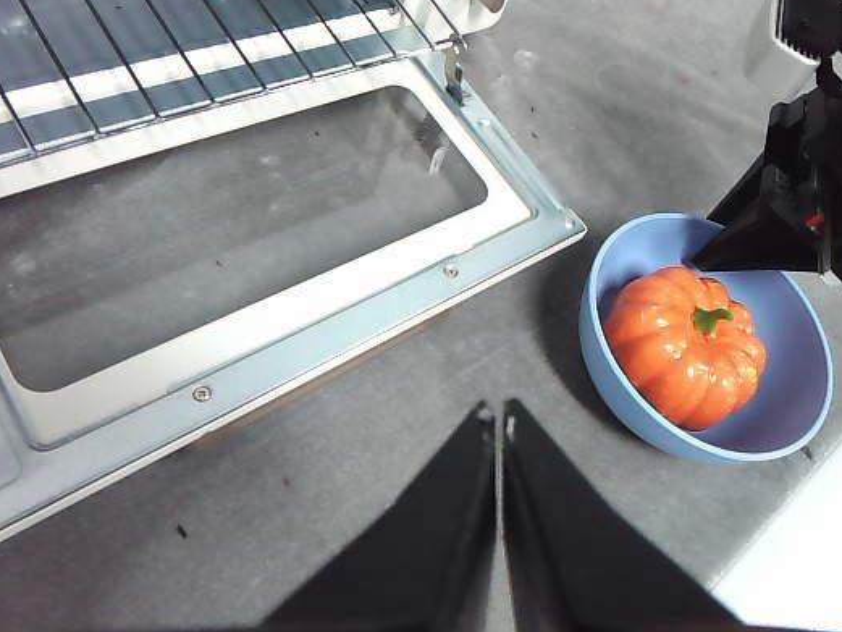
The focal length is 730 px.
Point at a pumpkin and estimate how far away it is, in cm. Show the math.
Location: (682, 345)
Opposite edges: (632, 281), (742, 404)
Apparent size = sqrt((742 - 632)^2 + (404 - 281)^2) = 165 px
Physical size: about 8.0 cm
Distance from the camera = focal length * physical size / apparent size = 730 * 8.0 / 165 = 35.4 cm
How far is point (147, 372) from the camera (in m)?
0.280
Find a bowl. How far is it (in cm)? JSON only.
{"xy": [795, 393], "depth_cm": 38.5}
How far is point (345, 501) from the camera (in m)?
0.318
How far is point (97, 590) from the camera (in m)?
0.271
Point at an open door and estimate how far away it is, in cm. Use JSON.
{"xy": [296, 215], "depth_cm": 38.6}
